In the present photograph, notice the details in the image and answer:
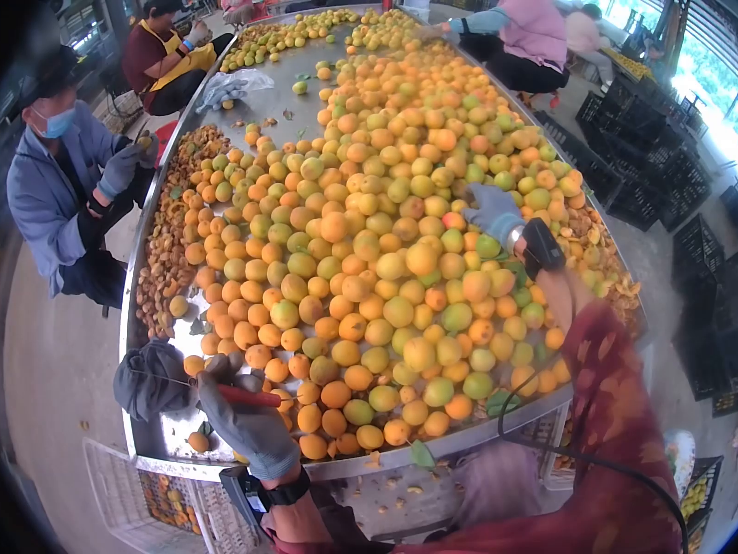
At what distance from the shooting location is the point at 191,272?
48.0 centimetres

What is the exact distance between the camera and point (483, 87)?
678 millimetres

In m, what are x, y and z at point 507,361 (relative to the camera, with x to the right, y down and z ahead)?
(0.217, 0.137, 0.398)

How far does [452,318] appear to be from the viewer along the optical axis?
0.410 m

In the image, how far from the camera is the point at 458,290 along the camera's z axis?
425 mm

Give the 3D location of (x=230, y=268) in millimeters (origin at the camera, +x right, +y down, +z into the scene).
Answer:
(-243, -13, 452)

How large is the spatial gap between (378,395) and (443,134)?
48.2cm

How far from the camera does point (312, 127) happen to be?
65.8 cm

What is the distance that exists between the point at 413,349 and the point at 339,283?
0.159 metres

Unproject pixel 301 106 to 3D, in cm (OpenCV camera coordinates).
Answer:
(-20.9, -49.5, 70.8)

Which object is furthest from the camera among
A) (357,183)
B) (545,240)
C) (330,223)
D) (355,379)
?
(357,183)

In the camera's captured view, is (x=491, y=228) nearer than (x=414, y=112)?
Yes

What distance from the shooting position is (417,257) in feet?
1.370

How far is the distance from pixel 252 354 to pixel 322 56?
109.2cm

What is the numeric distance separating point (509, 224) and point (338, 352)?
31.6cm

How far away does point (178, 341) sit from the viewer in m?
0.426

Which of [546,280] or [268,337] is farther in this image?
[268,337]

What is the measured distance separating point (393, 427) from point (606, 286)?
449mm

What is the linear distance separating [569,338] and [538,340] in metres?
0.143

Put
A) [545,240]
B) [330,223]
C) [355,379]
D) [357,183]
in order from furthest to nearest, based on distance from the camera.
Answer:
[357,183] > [330,223] > [355,379] > [545,240]

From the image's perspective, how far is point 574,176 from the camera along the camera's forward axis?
1.547ft

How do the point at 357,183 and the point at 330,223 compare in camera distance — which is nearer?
the point at 330,223

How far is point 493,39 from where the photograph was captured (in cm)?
95.0
